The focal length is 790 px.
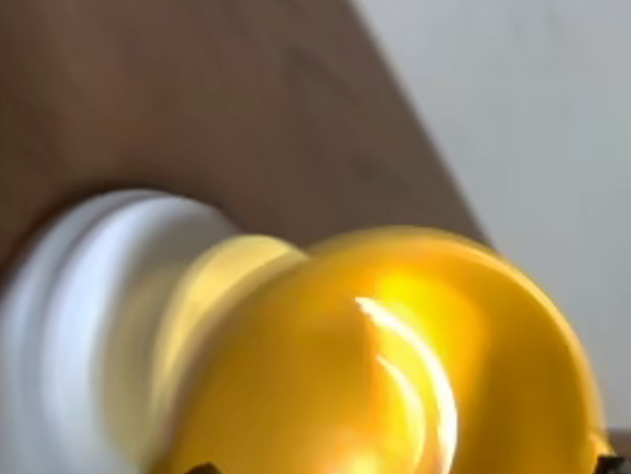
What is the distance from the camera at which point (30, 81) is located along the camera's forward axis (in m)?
0.358

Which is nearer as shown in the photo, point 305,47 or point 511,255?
point 305,47

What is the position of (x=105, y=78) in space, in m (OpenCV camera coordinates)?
(-0.099, -0.076, 0.393)

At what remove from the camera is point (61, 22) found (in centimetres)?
37.4

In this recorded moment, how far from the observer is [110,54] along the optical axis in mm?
397

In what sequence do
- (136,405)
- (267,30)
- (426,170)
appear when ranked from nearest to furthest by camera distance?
(136,405), (267,30), (426,170)

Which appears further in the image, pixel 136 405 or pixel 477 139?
pixel 477 139

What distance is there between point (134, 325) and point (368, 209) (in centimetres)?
30.2

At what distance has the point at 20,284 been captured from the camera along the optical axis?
324 millimetres

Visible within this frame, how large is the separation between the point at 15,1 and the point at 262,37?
17.6 cm

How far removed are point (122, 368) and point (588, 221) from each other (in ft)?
1.769

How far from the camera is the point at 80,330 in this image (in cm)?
32.4

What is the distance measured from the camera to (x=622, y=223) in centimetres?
72.2

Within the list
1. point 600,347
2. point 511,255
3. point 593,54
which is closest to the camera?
point 593,54

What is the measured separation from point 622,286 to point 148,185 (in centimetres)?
57.0

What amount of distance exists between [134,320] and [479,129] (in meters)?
0.430

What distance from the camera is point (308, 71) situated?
54.1cm

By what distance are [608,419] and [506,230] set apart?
0.440 m

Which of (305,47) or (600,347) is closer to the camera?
(305,47)

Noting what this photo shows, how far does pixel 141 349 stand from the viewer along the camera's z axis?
0.310 metres

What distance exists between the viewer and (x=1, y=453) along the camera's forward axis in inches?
12.08

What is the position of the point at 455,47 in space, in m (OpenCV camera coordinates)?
(0.111, -0.149, 0.609)

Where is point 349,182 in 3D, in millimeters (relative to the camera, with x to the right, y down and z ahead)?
(27, -40, 575)
